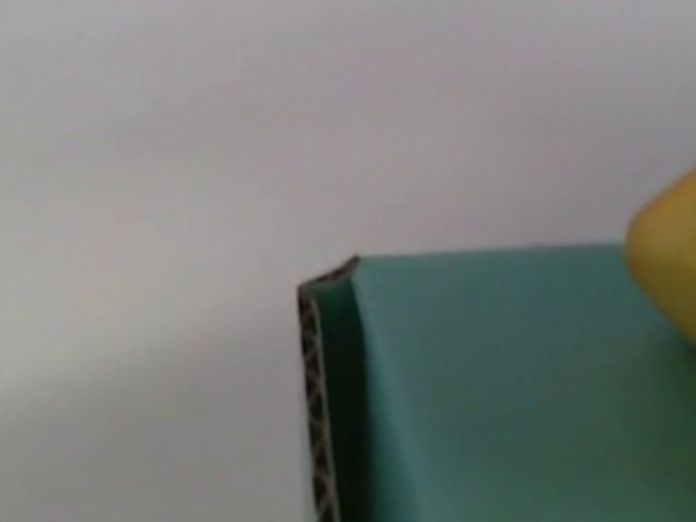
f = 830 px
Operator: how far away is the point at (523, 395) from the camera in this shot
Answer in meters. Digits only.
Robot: 0.090
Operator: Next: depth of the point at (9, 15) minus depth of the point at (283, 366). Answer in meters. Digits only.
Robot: 0.138
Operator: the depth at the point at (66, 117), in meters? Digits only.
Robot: 0.277
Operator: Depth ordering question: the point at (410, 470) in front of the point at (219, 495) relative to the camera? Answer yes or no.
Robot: Yes
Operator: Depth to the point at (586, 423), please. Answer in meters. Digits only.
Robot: 0.087
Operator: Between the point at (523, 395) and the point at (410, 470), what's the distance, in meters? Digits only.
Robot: 0.016
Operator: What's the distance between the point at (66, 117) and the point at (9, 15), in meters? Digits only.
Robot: 0.088
